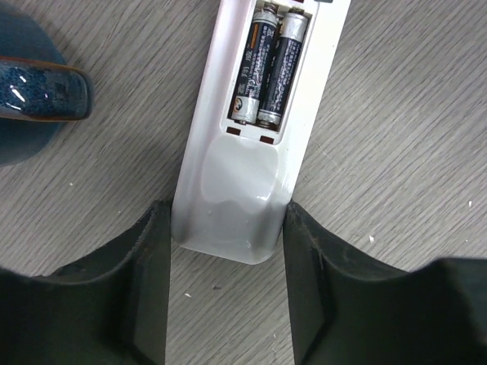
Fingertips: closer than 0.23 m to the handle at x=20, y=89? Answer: yes
